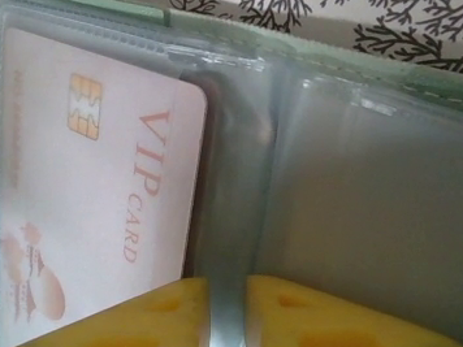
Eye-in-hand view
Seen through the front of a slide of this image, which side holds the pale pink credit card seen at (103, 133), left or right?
left
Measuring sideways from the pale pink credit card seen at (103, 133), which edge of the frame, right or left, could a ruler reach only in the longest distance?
right
